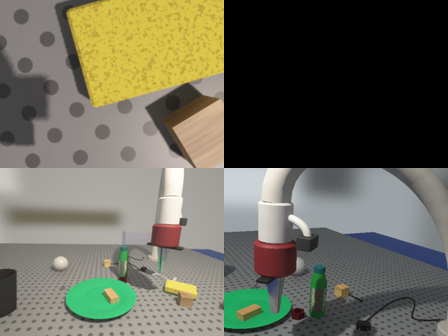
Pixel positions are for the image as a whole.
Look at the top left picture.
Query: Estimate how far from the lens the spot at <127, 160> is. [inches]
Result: about 9.1 inches
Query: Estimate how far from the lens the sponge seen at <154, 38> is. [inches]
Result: about 8.0 inches
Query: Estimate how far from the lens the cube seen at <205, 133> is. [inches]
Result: about 7.8 inches
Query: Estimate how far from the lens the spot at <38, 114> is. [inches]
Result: about 9.0 inches
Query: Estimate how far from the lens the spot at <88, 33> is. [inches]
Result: about 7.9 inches
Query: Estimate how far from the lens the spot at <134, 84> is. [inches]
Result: about 8.0 inches
